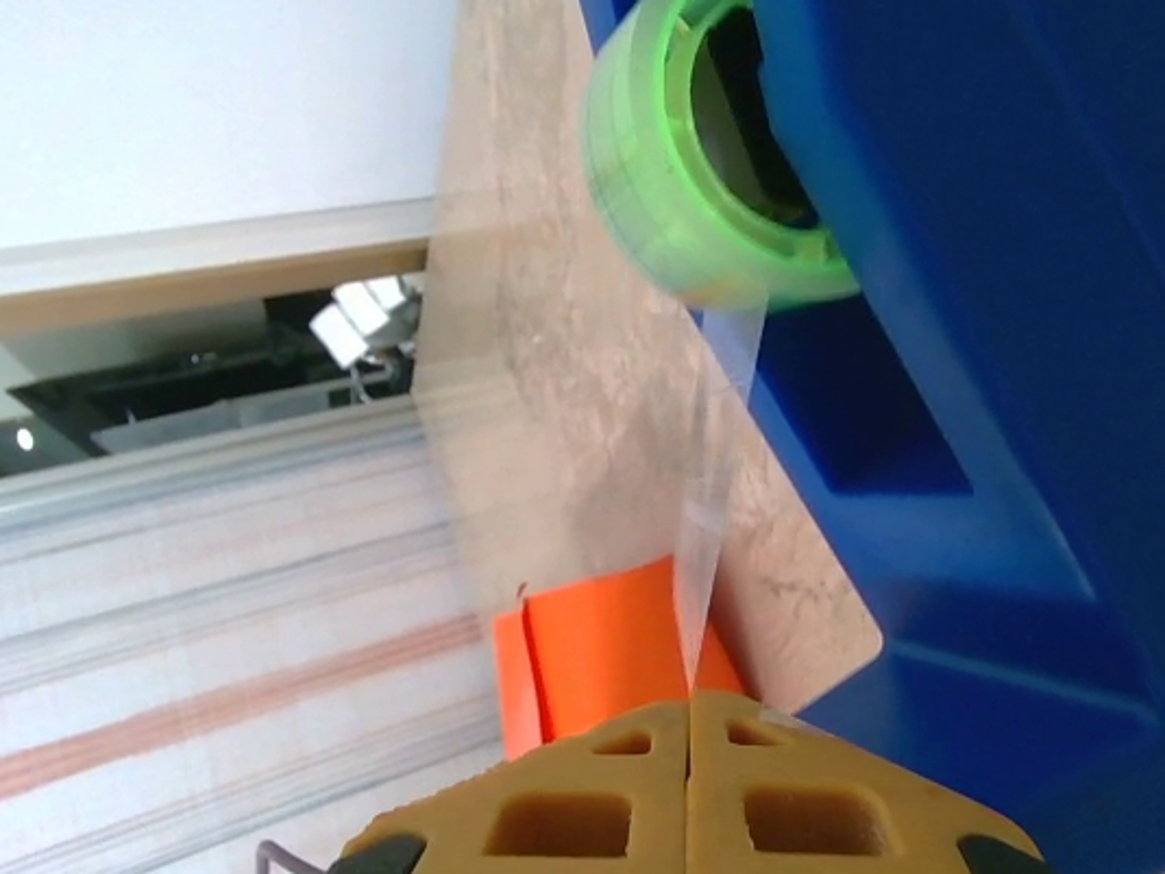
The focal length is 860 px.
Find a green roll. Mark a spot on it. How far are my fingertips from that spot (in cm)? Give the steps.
Where the fingertips would meet: at (695, 736), depth ~ 9.4 cm
Green roll: at (702, 201), depth ~ 8.9 cm
Forward = object depth - fingertip depth = 8.9 - 9.4 = -0.5 cm
Right of the fingertips ~ 0.1 cm
Down from the fingertips ~ -5.7 cm
Straight-line distance = sqrt(forward**2 + right**2 + down**2) = sqrt((-0.5)**2 + 0.1**2 + (-5.7)**2) = 5.7 cm
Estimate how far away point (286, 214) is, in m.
0.648
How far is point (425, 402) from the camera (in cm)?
87.4
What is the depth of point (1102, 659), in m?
0.092
